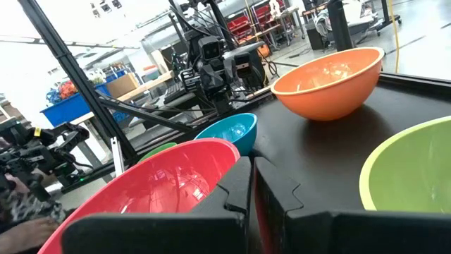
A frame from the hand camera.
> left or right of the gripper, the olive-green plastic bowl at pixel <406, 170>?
right
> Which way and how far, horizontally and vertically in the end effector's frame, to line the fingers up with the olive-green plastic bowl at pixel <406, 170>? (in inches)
right 5.2 inches and down 1.6 inches
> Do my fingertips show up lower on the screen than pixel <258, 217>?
no
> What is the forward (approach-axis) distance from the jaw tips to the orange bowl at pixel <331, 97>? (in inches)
~10.4 inches
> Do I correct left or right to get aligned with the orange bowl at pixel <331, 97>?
right
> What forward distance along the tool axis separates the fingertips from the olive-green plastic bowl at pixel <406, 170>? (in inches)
~2.4 inches
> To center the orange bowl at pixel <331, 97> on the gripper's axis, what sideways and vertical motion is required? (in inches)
right 6.2 inches and down 1.1 inches
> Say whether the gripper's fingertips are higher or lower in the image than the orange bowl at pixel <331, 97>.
lower
